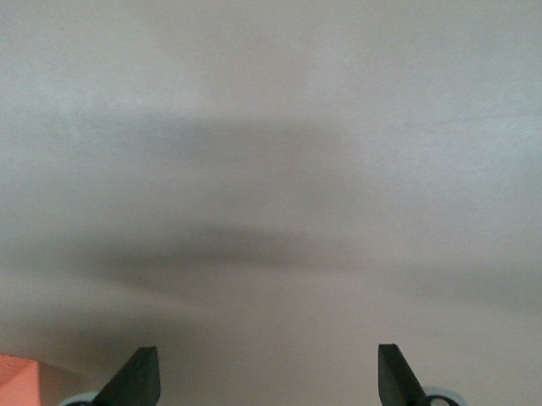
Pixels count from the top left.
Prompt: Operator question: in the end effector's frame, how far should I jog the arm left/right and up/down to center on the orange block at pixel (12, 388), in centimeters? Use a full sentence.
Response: Move the gripper 25.0 cm to the left and 12.1 cm down.

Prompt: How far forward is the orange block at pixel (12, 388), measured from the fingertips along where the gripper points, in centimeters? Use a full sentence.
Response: Along the tool axis, the orange block at pixel (12, 388) sits beyond the tool tip by 17.0 cm.

